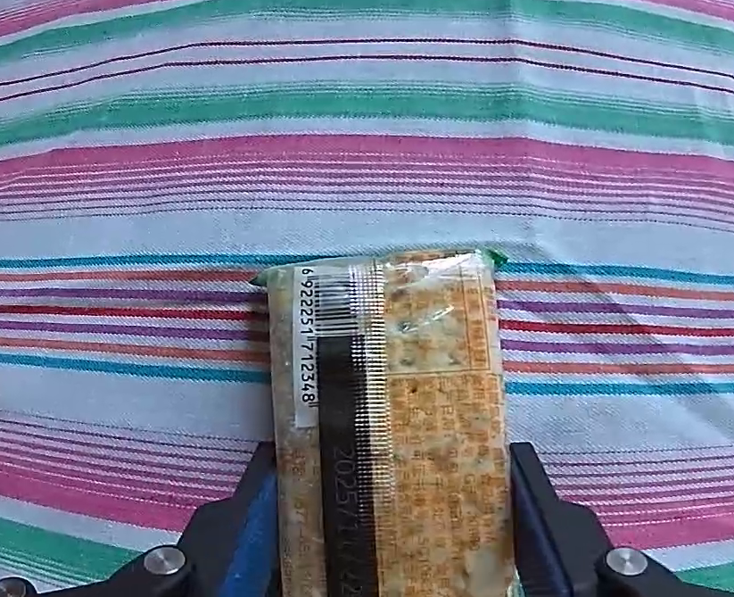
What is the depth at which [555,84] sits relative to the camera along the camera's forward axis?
0.15m

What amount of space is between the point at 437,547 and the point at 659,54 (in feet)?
0.55

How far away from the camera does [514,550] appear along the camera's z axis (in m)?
0.10

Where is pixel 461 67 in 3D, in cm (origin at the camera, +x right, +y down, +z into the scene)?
(2.8, -7.1, 15.6)

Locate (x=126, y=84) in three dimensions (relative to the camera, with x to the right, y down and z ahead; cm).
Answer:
(-8.3, -7.3, 16.5)

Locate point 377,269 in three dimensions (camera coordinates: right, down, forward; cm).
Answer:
(0.2, -0.6, 12.0)

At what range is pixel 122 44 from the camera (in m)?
0.17

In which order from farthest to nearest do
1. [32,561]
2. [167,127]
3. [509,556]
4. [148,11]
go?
[148,11], [167,127], [32,561], [509,556]

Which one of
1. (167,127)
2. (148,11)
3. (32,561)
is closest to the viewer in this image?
(32,561)

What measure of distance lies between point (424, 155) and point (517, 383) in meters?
0.07

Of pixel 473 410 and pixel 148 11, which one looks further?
pixel 148 11

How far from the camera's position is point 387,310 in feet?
0.38

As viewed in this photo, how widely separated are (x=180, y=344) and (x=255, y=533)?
0.196ft

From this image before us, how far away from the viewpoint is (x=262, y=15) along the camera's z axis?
16.9 cm

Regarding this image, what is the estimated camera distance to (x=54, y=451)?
12.8 cm

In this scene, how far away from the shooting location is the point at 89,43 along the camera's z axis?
175mm

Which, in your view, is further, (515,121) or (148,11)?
(148,11)

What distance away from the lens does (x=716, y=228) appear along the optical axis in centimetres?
13.4

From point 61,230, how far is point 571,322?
14.9cm

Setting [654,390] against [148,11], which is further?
[148,11]

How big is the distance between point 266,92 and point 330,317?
8.3 centimetres

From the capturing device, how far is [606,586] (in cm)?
7.0

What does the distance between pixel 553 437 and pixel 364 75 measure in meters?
0.12
